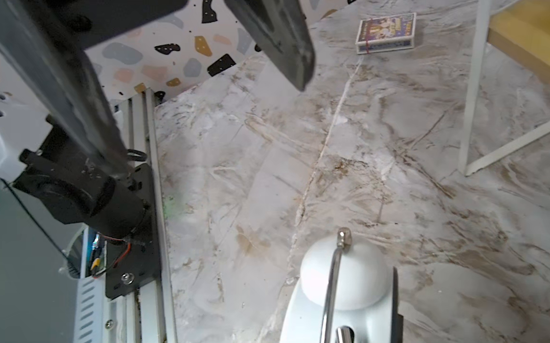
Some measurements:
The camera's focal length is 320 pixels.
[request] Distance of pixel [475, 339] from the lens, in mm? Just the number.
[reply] 238
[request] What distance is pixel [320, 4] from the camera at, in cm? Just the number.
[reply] 69.1
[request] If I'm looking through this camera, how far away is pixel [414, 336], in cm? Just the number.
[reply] 25.8
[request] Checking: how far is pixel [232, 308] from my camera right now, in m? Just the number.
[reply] 0.346
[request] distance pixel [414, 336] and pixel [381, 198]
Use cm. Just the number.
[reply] 14.6
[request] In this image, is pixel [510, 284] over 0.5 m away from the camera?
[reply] No.
